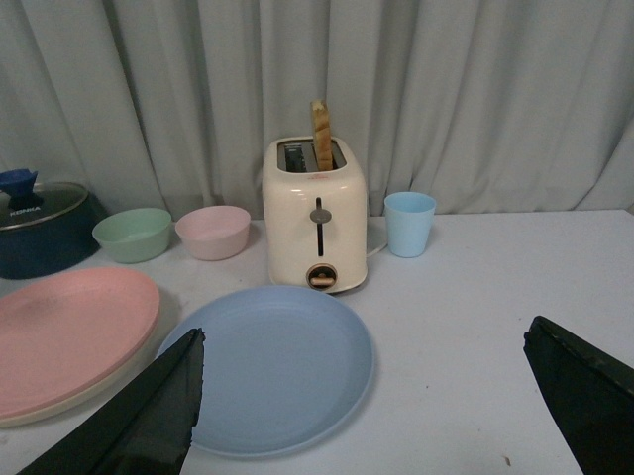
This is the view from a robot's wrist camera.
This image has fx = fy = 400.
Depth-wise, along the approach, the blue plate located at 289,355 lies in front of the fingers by 239 millimeters.
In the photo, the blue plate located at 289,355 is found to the left of the gripper.
